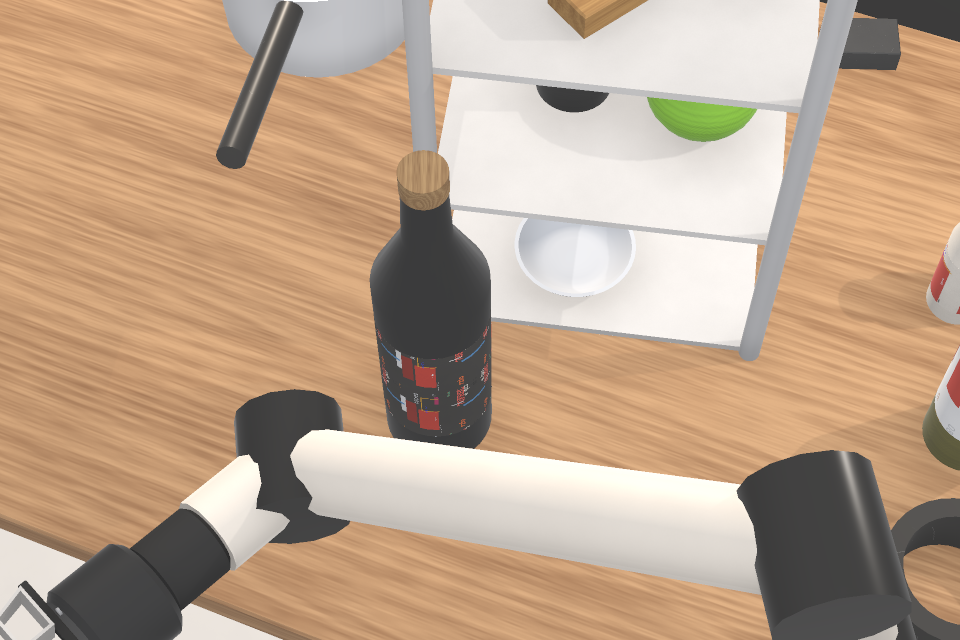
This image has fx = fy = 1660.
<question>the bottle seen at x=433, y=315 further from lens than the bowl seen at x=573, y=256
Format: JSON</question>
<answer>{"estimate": false}</answer>
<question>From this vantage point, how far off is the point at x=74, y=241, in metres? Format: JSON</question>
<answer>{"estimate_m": 1.28}</answer>
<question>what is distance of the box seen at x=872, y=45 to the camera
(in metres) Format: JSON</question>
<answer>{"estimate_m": 1.34}</answer>
